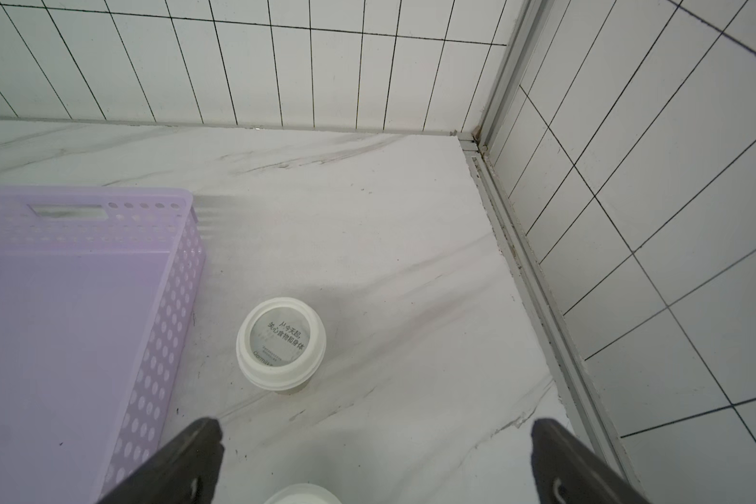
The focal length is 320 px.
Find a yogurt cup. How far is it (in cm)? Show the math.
Location: (281, 341)
Edge pixels: (241, 324), (319, 363)
Size in the image = sqrt((319 - 241)^2 + (363 - 324)^2) = 87 px
True size ≈ 6.9 cm
Distance = focal length * true size / size in the image = 320 * 6.9 / 87 = 25.4 cm
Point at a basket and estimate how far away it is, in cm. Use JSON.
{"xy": [64, 272], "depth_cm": 34.9}
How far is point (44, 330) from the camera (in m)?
0.312
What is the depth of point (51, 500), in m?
0.243
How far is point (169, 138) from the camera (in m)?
0.496
